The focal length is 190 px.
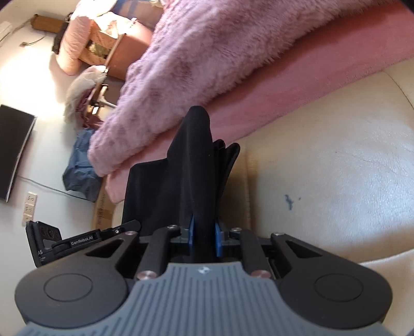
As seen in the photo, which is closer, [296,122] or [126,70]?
[296,122]

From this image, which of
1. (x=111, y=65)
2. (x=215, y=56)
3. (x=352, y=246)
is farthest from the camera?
(x=111, y=65)

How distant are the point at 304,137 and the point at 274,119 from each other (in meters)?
0.050

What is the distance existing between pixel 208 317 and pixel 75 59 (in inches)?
79.55

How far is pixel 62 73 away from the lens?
1.343m

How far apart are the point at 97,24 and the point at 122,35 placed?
0.845 feet

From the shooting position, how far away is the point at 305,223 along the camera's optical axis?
0.155 meters

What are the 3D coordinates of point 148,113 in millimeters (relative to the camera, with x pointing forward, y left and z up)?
(321, 99, 105)

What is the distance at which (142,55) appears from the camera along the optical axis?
147.6 centimetres

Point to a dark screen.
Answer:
(13, 155)

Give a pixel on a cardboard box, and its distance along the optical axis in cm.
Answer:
(102, 212), 114.8 cm

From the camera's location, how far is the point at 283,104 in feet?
0.673

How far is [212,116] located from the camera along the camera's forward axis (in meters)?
0.288

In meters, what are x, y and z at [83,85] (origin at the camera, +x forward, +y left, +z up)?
(1.105, 0.889, 0.642)

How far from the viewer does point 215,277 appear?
0.055 metres

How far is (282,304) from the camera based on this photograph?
41mm

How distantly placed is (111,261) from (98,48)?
1.910 m

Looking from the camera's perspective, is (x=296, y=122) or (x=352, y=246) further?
(x=296, y=122)

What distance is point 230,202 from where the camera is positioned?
238 millimetres

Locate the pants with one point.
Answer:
[191,165]
